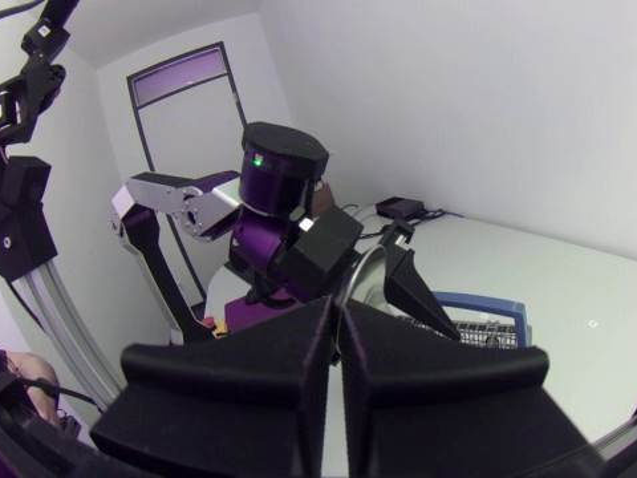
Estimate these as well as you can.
1. Which is more close to camera, point (393, 205) or point (353, 198)?
Point (393, 205).
2. Estimate the camera's range to point (121, 116). Report lengths in cm. No need to be exact. Spell it out.
Two hundred forty-two centimetres.
3. Please estimate how far point (446, 32) lies from point (393, 205). Report lengths in cm. No need to be exact. Spell it out.
Seventy-seven centimetres.
4. Give the 3D distance separating point (108, 90) and point (362, 156). Report lengths in cm. No need to be exact. Spell it out.
Two hundred seventy-eight centimetres.
